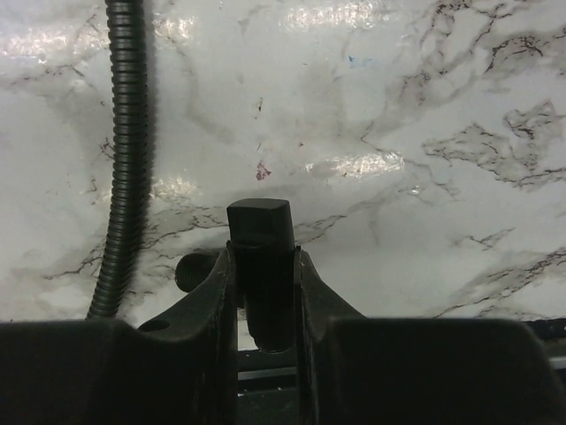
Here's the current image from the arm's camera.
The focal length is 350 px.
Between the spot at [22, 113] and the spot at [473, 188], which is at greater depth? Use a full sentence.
Of the spot at [22, 113] and the spot at [473, 188], the one with the larger depth is the spot at [473, 188].
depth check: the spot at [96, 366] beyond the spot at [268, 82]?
No
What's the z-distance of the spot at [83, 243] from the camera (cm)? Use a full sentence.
The distance between the camera and the spot at [83, 243] comes out to 17.4 cm.
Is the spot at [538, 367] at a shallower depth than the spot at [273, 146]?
Yes
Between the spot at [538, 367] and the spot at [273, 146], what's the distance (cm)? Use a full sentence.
The vector from the spot at [538, 367] to the spot at [273, 146] has a length of 14.3 cm.
